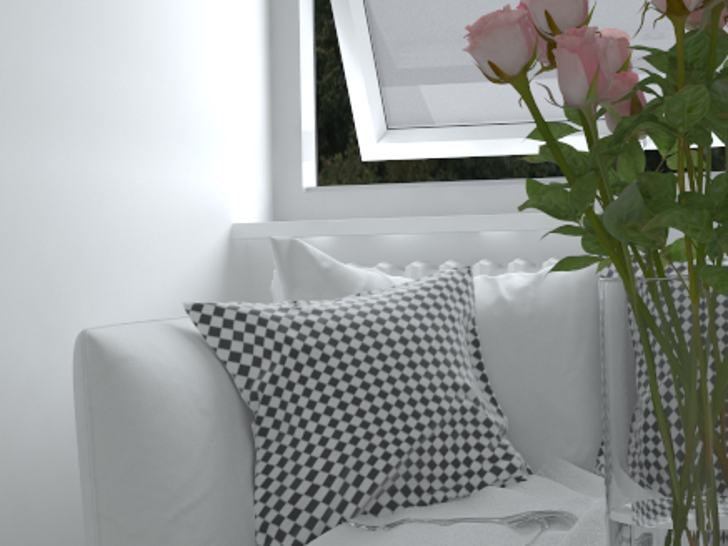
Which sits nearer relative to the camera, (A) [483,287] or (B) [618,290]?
(B) [618,290]

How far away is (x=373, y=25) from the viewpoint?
3284 millimetres

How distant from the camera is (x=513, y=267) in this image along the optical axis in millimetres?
2632

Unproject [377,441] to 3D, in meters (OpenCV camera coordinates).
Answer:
(0.02, 0.23, 2.08)

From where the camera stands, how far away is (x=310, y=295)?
231 cm

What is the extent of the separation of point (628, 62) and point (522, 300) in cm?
108

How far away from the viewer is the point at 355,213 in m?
3.03

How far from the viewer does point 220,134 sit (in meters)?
2.84

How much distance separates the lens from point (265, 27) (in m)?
3.06

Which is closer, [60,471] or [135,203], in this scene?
[60,471]

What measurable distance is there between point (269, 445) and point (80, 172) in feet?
1.83

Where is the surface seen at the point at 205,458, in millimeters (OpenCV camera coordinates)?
(-203, 241, 1987)

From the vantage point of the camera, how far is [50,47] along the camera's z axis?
2.26 m

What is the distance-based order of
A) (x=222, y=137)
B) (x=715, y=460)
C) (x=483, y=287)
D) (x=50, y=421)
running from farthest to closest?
(x=222, y=137) > (x=483, y=287) > (x=50, y=421) > (x=715, y=460)

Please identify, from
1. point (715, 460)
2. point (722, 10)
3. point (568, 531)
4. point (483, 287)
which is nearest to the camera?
point (715, 460)

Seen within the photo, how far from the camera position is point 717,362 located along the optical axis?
1.11 metres

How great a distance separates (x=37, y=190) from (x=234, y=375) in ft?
1.33

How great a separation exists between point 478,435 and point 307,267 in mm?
387

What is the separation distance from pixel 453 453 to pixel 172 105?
0.88m

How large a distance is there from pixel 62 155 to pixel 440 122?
49.4 inches

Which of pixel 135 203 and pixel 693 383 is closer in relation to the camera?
pixel 693 383

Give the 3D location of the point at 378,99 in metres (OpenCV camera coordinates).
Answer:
(0.03, -0.40, 3.37)

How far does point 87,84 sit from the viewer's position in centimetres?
236
